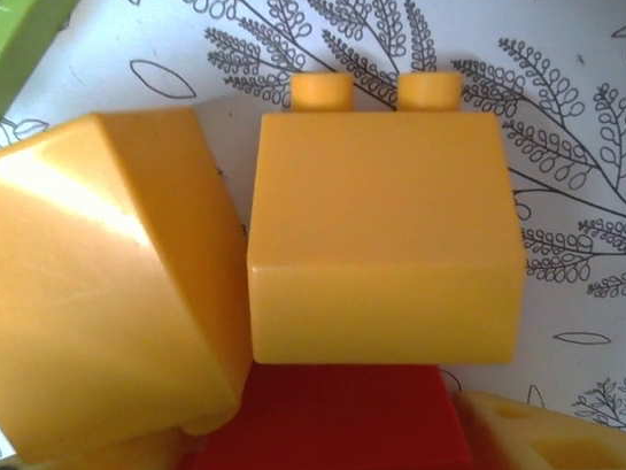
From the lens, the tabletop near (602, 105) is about seven centimetres away.
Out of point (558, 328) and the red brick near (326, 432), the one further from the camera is point (558, 328).
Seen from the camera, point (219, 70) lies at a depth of seven centimetres.
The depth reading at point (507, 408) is eight centimetres.
